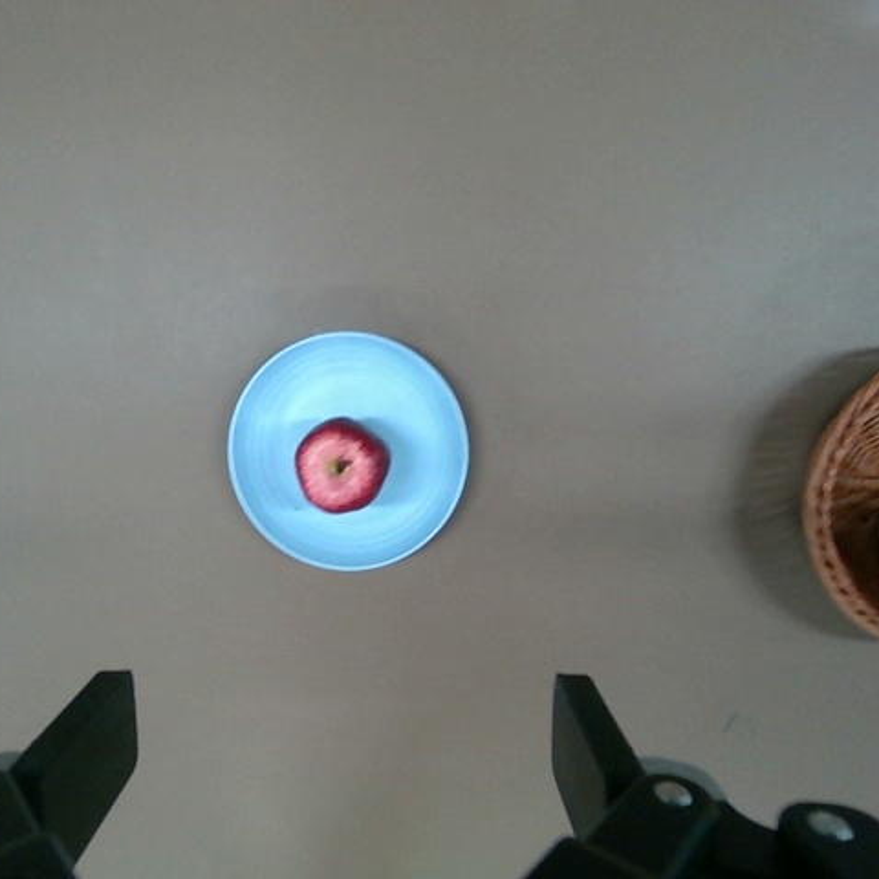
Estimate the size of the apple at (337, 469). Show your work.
Real span ≈ 6.7 cm
Edges: (313, 503), (367, 431)
Span in the image = sqrt((367 - 313)^2 + (503 - 431)^2) = 90 px
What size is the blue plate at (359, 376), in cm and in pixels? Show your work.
Real span ≈ 19.9 cm
Edges: (348, 332), (348, 570)
Span in the image = 570 - 332 = 238 px
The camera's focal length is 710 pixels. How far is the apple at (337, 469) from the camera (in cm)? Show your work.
Distance = focal length * real span / span in the image = 710 * 6.7 / 90 = 52.9 cm
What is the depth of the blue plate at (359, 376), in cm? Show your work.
Distance = focal length * real span / span in the image = 710 * 19.9 / 238 = 59.4 cm
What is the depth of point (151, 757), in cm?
66.3
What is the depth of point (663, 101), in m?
0.558
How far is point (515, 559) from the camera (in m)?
0.615
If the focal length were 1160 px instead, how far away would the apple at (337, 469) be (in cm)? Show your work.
Distance = focal length * real span / span in the image = 1160 * 6.7 / 90 = 86.4 cm
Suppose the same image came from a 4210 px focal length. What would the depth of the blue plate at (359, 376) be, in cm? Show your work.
Distance = focal length * real span / span in the image = 4210 * 19.9 / 238 = 352.0 cm
